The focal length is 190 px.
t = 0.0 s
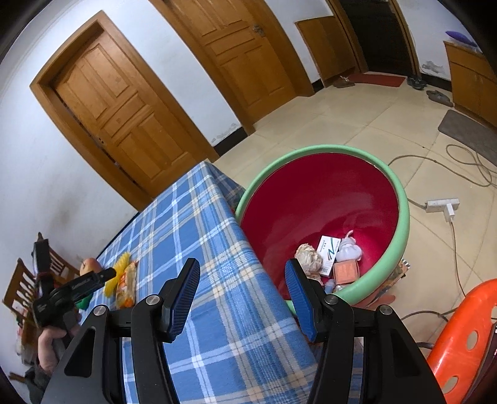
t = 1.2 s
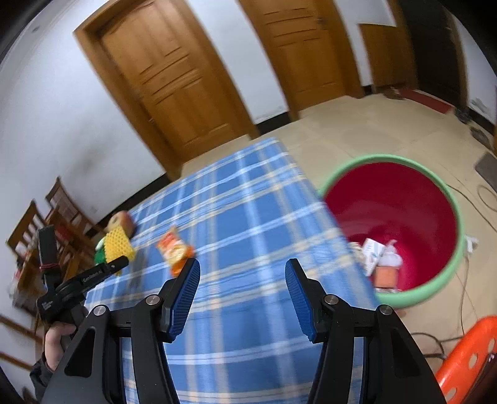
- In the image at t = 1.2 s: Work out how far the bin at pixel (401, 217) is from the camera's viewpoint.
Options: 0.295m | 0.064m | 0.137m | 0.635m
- 0.295m
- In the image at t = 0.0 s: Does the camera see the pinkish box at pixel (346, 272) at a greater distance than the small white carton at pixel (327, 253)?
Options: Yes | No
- No
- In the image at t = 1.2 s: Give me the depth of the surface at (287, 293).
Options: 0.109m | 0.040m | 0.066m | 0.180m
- 0.180m
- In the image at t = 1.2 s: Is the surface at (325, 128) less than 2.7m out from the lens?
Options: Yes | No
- Yes
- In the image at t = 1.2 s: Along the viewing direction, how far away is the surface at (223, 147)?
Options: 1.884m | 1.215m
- 1.884m
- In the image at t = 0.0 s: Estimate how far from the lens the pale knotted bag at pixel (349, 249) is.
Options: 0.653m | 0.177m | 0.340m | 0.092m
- 0.340m
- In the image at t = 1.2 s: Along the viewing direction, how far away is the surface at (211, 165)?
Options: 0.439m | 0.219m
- 0.439m
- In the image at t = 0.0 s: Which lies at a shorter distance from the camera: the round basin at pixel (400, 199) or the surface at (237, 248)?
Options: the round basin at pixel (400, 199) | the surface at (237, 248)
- the round basin at pixel (400, 199)
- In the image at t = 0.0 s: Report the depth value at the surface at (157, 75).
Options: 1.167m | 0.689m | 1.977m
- 1.167m
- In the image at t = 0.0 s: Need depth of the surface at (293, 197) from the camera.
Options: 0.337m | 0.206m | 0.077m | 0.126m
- 0.337m
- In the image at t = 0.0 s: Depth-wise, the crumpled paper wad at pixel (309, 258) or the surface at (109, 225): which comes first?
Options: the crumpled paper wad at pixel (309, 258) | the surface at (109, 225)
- the crumpled paper wad at pixel (309, 258)
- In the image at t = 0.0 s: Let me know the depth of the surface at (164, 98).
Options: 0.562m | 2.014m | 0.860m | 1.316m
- 1.316m
